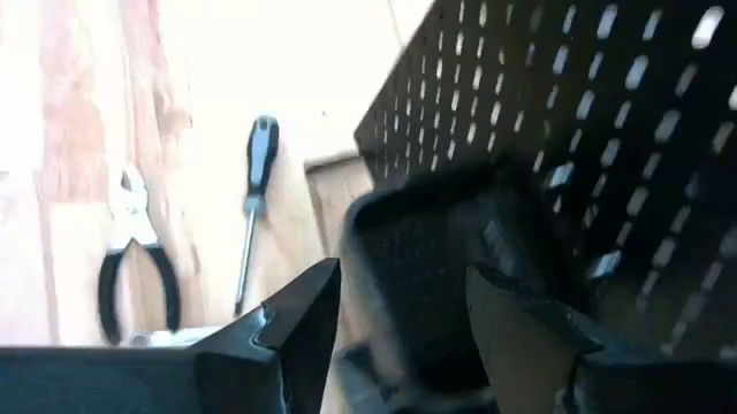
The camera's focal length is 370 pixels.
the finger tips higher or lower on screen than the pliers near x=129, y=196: Lower.
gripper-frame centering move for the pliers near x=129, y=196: 22.8 centimeters to the left, 5.0 centimeters down.
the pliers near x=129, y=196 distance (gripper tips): 31.9 centimeters.
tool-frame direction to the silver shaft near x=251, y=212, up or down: Down.
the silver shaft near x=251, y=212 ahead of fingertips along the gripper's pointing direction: 24.1 centimeters.
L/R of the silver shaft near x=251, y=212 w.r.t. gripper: Left.
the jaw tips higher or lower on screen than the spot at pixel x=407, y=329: Higher.
